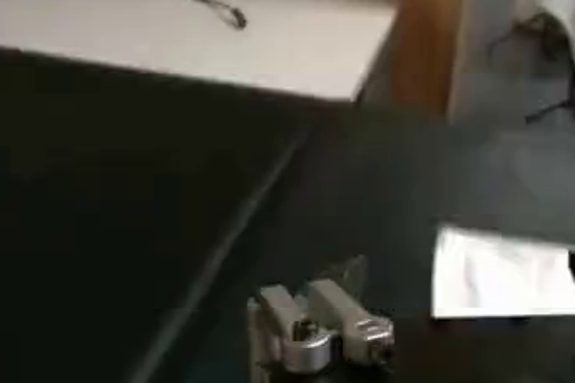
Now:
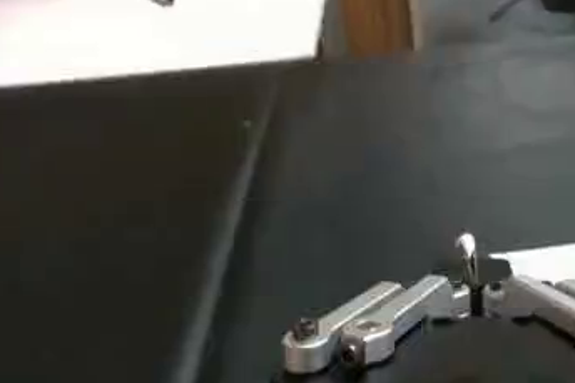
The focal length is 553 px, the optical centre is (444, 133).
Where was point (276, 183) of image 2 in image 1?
[292, 197]
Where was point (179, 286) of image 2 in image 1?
[183, 260]
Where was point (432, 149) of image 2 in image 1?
[437, 204]
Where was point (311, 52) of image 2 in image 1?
[351, 98]
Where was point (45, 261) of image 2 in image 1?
[75, 209]
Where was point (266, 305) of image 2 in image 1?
[254, 295]
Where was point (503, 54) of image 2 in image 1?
[523, 140]
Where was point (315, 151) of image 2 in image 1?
[333, 179]
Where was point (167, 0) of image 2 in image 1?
[239, 25]
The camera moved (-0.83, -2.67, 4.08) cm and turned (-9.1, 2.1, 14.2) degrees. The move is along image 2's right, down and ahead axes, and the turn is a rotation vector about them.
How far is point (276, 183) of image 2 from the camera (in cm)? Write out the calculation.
Match in image 1: (292, 197)
Lens distortion: small
Without the rotation = (292, 197) rotated by (9.1, -2.1, -14.2) degrees = (282, 148)
Disparity in y = 148 - 183 = -35 px
Pixels from centre = 148 - 133 = 15 px
Depth = (focal length · move down - pixels from centre · move ahead) / disparity = (553 · (-2.67) - 15 · 4.08) / (-35) = (-1476.51 - 61.2) / (-35) = -1537.71 / (-35) = 43.9 cm
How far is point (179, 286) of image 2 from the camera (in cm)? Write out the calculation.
Match in image 1: (183, 260)
Lens distortion: small
Without the rotation = (183, 260) rotated by (9.1, -2.1, -14.2) degrees = (195, 233)
Disparity in y = 233 - 286 = -53 px
Pixels from centre = 233 - 133 = 100 px
Depth = (focal length · move down - pixels from centre · move ahead) / disparity = (553 · (-2.67) - 100 · 4.08) / (-53) = (-1476.51 - 408) / (-53) = -1884.51 / (-53) = 35.6 cm
